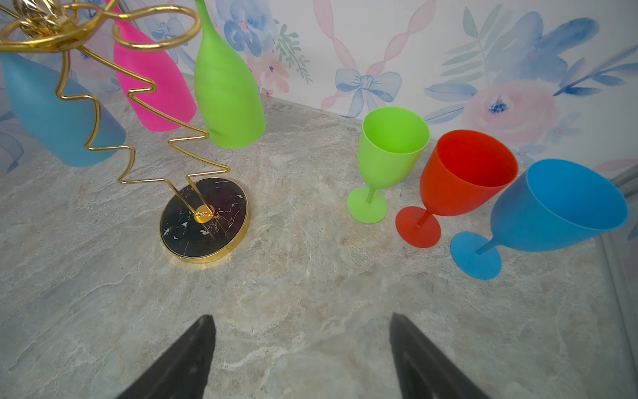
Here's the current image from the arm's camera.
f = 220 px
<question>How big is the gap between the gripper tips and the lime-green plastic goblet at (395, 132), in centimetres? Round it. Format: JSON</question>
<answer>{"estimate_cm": 29}</answer>
